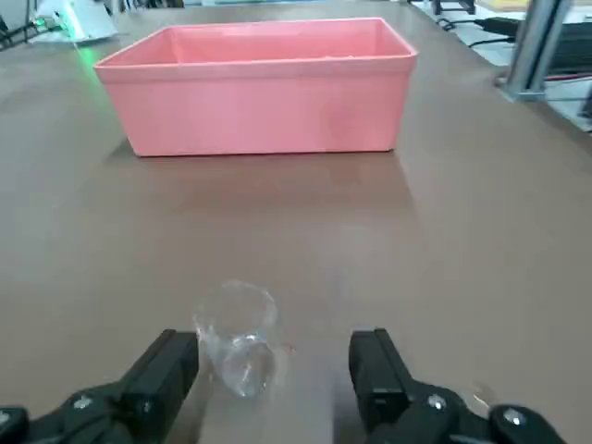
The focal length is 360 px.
the spot at (x=408, y=345) z-depth - 21.0 cm.
Euclidean distance the spot at (x=441, y=266) to the pink rectangular waste liquid container at (x=260, y=88) - 23.8 cm.
sensor-to-pink rectangular waste liquid container at (x=260, y=88) distance - 35.4 cm.
farther item, the spot at (x=441, y=266) vs the spot at (x=373, y=84) - The spot at (x=373, y=84).
measured depth of the spot at (x=76, y=113) - 54.7 cm.
the spot at (x=505, y=148)-the spot at (x=437, y=81) closer to camera - The spot at (x=505, y=148).
the spot at (x=15, y=330) distance from lens - 22.9 cm.
point-to-point distance the spot at (x=505, y=148)–the spot at (x=15, y=330) - 47.8 cm.
